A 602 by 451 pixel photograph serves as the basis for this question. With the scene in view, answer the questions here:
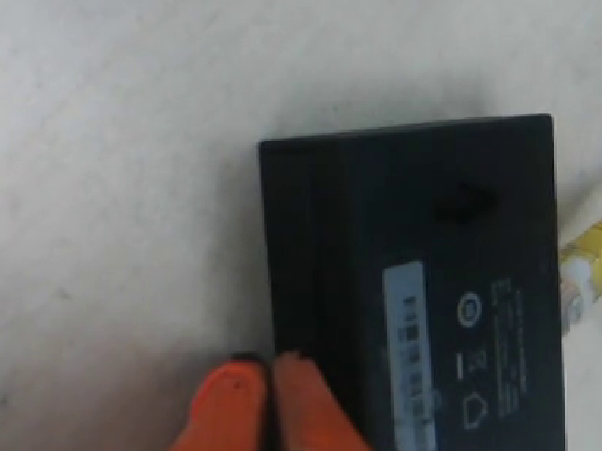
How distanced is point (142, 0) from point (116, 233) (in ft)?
0.128

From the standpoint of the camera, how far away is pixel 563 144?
19.7 centimetres

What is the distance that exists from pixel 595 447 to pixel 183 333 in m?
0.141

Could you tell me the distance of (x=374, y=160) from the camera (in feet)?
0.374

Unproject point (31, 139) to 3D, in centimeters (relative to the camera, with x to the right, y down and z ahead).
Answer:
(-4.1, -1.3, 10.9)

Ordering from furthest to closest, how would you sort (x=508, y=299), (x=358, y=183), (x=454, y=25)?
(x=454, y=25), (x=508, y=299), (x=358, y=183)

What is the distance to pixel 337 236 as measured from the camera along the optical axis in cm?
11.4

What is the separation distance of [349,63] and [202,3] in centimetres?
3.6

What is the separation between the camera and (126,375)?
0.395 feet

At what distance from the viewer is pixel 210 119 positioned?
0.420ft

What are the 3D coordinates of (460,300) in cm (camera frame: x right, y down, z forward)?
(2.7, 1.3, 12.6)

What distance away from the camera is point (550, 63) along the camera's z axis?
0.191 meters

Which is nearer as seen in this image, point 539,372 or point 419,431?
point 419,431

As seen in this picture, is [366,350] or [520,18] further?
[520,18]

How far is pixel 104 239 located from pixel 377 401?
0.051 meters

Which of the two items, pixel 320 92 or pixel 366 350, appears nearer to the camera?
pixel 366 350

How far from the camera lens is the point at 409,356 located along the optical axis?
119 millimetres

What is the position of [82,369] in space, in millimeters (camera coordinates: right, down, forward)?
(-35, 23, 115)

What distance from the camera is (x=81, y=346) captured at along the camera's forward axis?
0.115m

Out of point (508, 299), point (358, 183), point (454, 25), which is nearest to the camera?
point (358, 183)

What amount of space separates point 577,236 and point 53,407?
148 mm

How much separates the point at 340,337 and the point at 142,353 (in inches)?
1.34

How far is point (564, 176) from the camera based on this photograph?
0.649 ft
